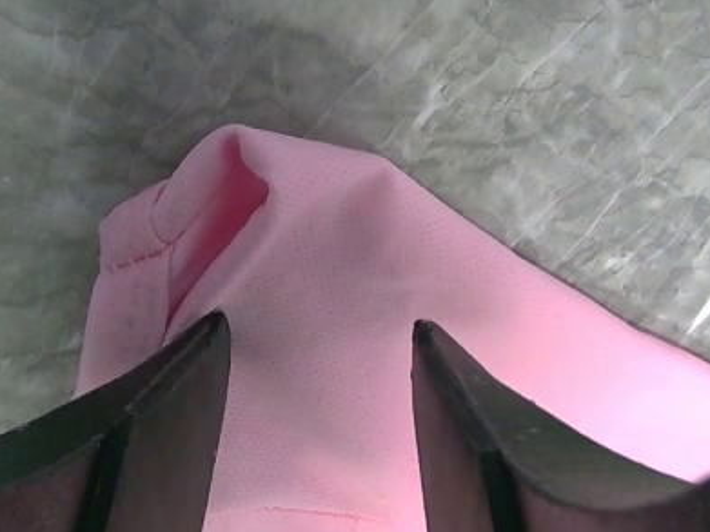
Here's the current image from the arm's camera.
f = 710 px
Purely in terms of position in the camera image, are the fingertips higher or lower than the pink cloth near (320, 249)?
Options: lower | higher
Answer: lower
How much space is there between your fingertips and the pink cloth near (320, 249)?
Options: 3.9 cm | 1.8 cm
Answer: 1.8 cm
